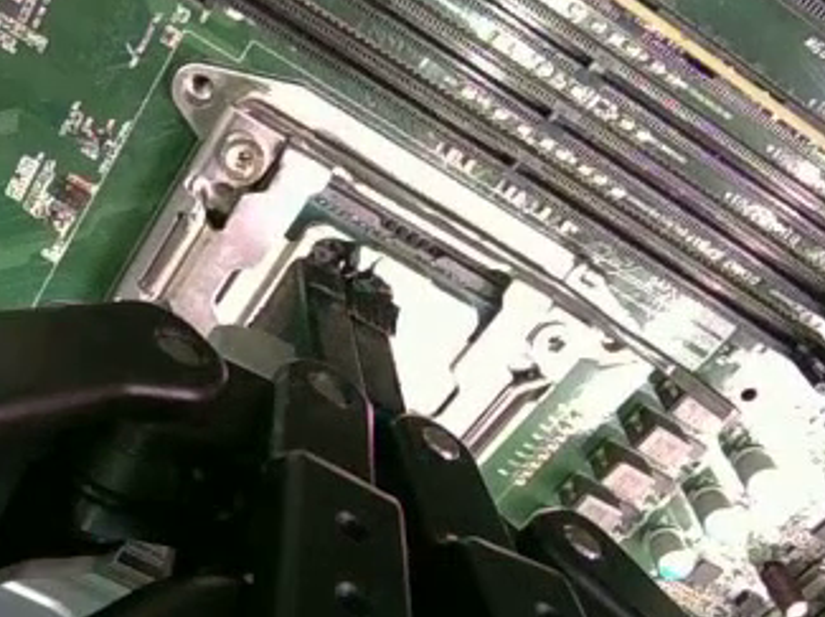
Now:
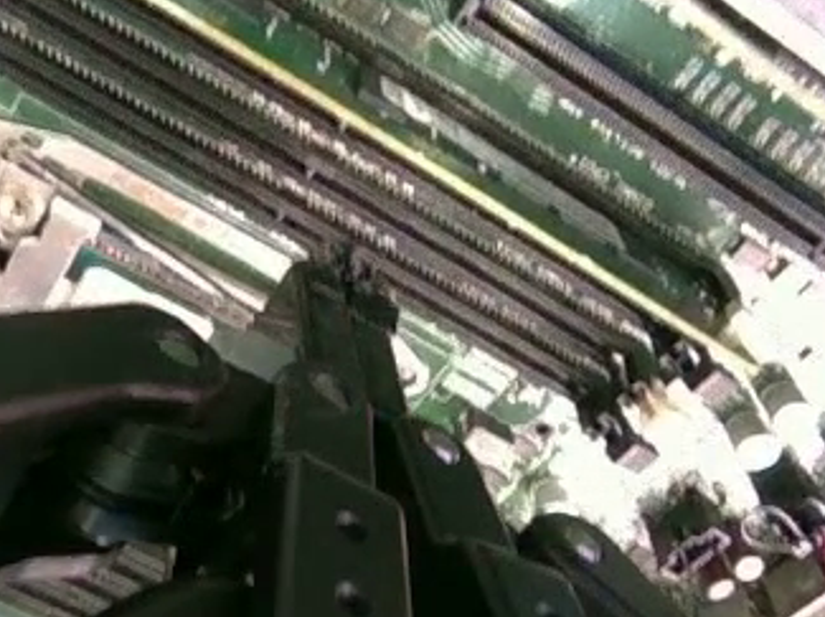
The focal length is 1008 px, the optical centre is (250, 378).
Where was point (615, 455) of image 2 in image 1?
out of view
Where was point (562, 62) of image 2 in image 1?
out of view
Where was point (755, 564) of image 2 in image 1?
out of view
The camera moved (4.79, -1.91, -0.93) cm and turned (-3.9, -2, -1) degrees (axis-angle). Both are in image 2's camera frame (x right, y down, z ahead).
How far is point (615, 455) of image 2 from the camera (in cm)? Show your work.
Match in image 1: out of view, so can't triangulate
Depth ≈ 18.8 cm
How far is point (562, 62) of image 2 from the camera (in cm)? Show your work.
Match in image 1: out of view, so can't triangulate
Depth ≈ 15.4 cm
